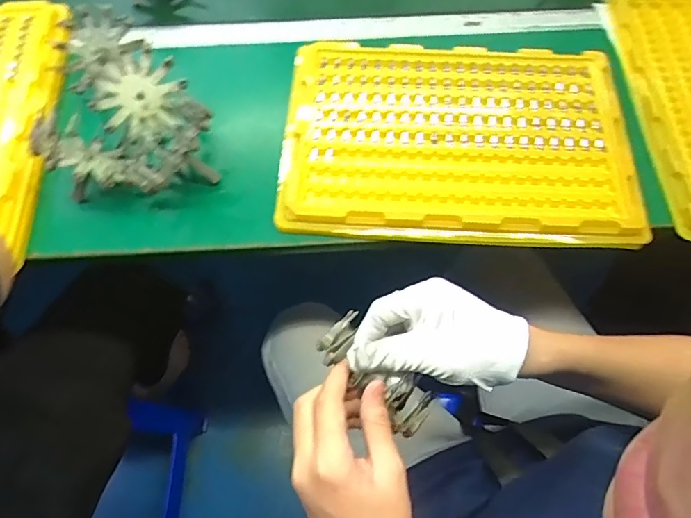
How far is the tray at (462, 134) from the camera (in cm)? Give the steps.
Endpoints: (282, 144), (633, 155)
Real size ≈ 39.1 cm
Apparent size = √((633 - 282)² + (155 - 144)²) = 351 px
Focal length ≈ 480 px
Depth = focal length × real size / apparent size = 480 × 39.1 / 351 = 53.5 cm
